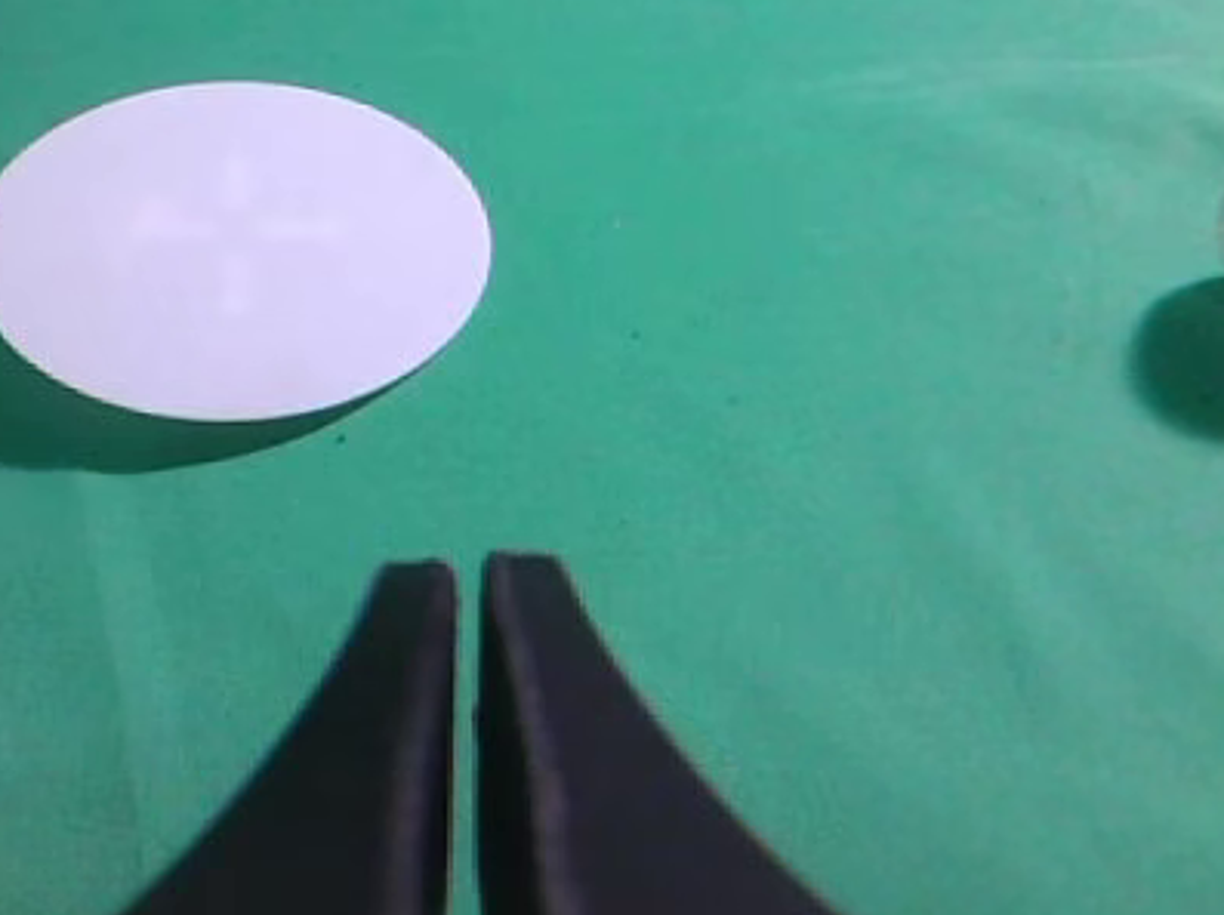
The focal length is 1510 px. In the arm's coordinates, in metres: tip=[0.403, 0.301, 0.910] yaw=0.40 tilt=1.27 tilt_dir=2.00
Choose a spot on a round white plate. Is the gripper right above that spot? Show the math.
Round white plate: pixel (223, 251)
Where the gripper would land: below the picture
Gap right in the picture ≈ -0.064 m
Gap up in the picture ≈ 0.203 m
Picture right, in the arm's axes = (cos(yaw), sin(yaw)) = (cos(0.40), sin(0.40)) = (0.921, 0.389)
Picture up, in the arm's axes = (-sin(yaw), cos(yaw)) = (-0.389, 0.921)
Move = gap right × picture right + gap up × picture up = -0.064 × (0.921, 0.389) + 0.203 × (-0.389, 0.921) = (-0.138, 0.162) m
Goal = tip + move = (0.403, 0.301) + (-0.138, 0.162) = (0.265, 0.463) m
Distance to move = √((-0.138)² + 0.162²) = 0.213 m
Lined up (within 0.02 m)? 0.213 ≥ 0.02, so no
